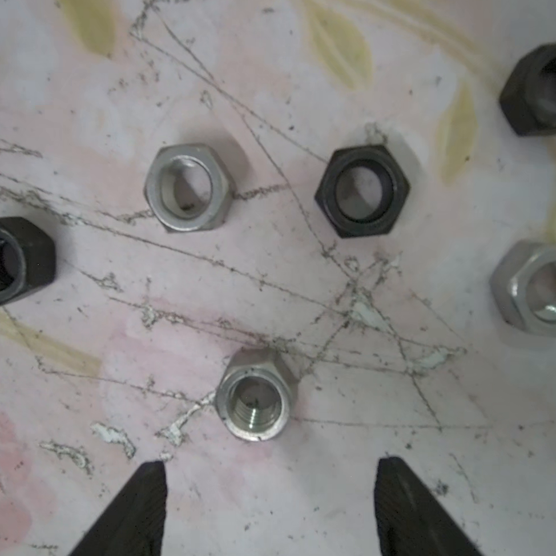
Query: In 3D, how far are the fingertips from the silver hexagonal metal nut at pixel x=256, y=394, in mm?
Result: 32
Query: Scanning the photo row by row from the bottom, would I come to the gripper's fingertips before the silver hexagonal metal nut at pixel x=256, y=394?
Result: yes
